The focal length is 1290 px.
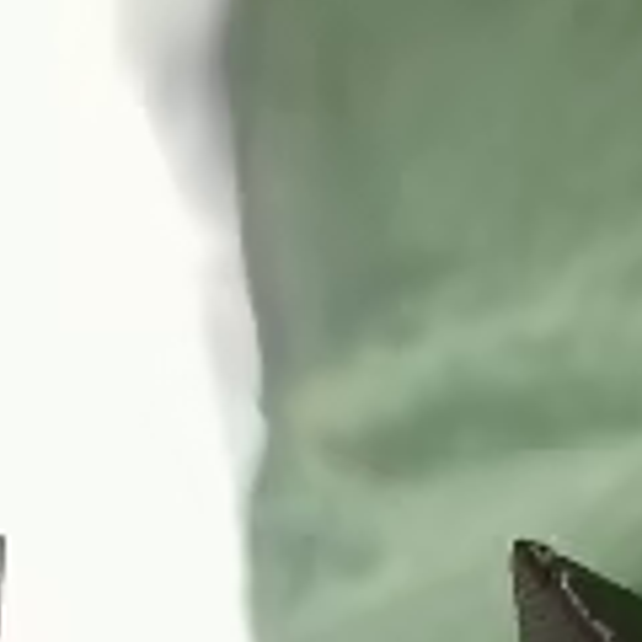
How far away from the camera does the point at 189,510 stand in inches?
8.33

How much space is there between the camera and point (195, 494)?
209mm

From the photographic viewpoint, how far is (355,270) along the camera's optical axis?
0.193 metres

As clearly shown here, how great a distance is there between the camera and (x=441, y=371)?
21.9 cm

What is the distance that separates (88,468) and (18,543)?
0.017 m

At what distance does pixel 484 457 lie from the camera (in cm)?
24.3

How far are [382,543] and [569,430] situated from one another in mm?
43

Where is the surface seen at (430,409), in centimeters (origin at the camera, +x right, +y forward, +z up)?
(1.9, 22.5, -1.5)

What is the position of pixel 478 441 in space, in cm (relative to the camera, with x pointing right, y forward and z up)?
(2.9, 23.8, -2.2)

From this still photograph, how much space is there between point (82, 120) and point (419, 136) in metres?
0.051

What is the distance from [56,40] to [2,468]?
6.8 centimetres

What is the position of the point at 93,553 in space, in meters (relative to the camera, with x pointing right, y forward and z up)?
(-0.037, 0.207, -0.038)

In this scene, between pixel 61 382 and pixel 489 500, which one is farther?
pixel 489 500

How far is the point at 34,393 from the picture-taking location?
0.178m

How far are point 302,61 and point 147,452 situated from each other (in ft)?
0.221

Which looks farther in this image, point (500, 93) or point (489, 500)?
point (489, 500)

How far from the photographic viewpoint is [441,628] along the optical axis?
0.281 metres

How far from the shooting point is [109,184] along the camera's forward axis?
161mm

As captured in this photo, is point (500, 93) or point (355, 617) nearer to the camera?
point (500, 93)

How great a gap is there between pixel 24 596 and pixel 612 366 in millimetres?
115

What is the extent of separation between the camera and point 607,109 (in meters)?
0.196
